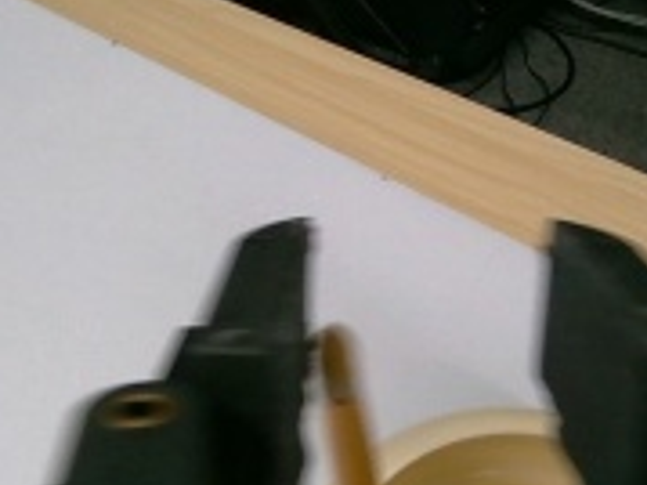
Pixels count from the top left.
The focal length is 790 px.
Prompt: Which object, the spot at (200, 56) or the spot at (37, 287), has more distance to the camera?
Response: The spot at (200, 56).

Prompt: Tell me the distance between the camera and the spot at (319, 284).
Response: 33.1 centimeters.

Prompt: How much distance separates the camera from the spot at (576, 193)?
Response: 38.7 centimeters.

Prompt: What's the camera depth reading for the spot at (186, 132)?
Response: 40.5 centimeters.

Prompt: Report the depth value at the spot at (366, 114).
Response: 44.0 centimeters.

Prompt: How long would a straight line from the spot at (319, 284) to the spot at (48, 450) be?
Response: 12.1 centimeters.

